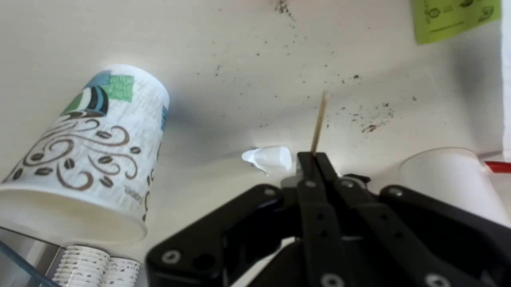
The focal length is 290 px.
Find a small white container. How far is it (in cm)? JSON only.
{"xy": [271, 159], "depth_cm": 28.8}
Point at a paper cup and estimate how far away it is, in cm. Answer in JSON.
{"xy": [92, 151], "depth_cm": 16.9}
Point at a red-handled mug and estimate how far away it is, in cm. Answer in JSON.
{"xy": [451, 183], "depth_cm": 27.0}
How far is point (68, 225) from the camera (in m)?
0.19
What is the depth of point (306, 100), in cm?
24.0
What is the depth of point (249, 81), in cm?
22.8
